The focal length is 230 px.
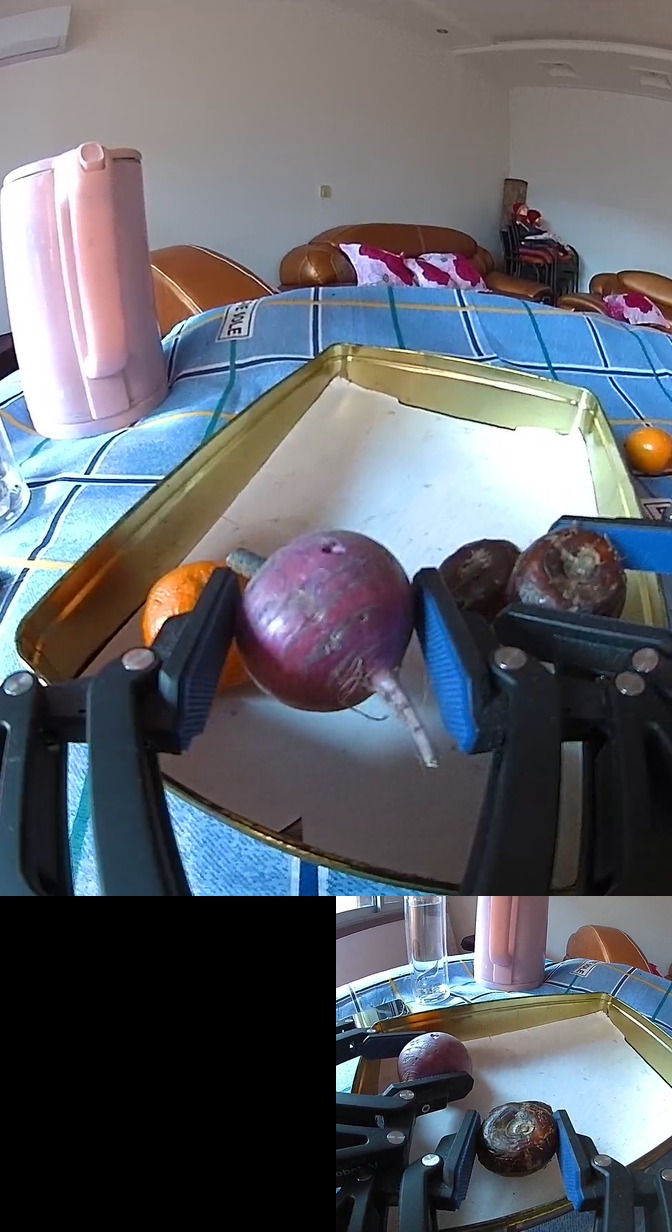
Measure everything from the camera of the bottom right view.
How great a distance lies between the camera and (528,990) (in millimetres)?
397

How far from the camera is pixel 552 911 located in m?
1.913

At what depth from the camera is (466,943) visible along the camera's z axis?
6.124 feet

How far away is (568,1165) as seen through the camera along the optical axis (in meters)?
0.083

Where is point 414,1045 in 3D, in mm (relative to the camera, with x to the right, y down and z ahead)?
(-57, -11, 138)

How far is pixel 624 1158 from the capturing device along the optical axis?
14.4cm

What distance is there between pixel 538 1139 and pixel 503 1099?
0.095 meters

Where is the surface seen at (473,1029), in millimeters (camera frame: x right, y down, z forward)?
(-33, -37, 247)

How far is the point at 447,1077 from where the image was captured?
0.126m

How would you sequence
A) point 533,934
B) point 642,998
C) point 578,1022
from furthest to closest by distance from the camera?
point 533,934
point 642,998
point 578,1022

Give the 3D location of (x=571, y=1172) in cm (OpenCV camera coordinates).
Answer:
(2.5, 4.1, 7.7)

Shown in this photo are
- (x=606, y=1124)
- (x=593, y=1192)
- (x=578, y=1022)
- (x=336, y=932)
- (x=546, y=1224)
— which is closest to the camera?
(x=593, y=1192)

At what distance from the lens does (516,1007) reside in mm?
246

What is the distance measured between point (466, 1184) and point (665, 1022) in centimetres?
32.9

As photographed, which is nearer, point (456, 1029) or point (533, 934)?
point (456, 1029)

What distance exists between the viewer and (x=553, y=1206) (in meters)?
0.087

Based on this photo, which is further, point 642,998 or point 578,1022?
point 642,998

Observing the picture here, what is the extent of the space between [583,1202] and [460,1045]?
115 mm

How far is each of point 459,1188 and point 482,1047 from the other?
0.185 metres

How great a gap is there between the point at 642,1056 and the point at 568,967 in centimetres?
25.2

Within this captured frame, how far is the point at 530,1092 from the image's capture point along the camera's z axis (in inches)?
7.83

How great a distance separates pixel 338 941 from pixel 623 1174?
147.6 centimetres

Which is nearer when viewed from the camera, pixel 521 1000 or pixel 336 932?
pixel 521 1000
